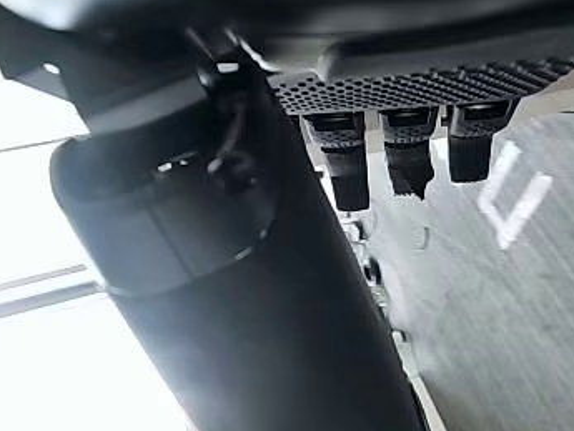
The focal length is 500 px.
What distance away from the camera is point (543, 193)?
102.4 cm

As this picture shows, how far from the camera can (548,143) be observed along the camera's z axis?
0.976 metres

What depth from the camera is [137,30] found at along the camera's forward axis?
0.067m

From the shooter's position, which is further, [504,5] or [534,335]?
[534,335]

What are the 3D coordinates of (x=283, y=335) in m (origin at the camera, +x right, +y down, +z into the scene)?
(0.000, 0.019, 0.080)

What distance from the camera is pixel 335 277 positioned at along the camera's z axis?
86 mm

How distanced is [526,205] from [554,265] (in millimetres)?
146

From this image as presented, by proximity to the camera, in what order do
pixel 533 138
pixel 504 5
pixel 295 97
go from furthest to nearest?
pixel 533 138 > pixel 295 97 > pixel 504 5

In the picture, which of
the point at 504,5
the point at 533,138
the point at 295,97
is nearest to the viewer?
the point at 504,5

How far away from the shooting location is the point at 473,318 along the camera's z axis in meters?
1.426

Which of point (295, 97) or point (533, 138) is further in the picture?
point (533, 138)

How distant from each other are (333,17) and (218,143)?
2.5cm

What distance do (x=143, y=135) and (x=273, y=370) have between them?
41 millimetres

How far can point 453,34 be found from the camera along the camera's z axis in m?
0.060

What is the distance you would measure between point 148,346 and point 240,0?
5.4 centimetres

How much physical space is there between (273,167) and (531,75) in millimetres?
64

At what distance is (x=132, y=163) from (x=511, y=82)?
0.276 feet

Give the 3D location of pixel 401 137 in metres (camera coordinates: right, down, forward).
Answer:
(0.039, -0.026, 0.167)

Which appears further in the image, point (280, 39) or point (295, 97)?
point (295, 97)

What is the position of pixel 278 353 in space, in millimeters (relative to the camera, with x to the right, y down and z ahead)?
(-1, 22, 80)

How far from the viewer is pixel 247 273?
7.8 centimetres

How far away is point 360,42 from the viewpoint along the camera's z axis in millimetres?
66

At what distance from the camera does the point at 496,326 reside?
4.306ft
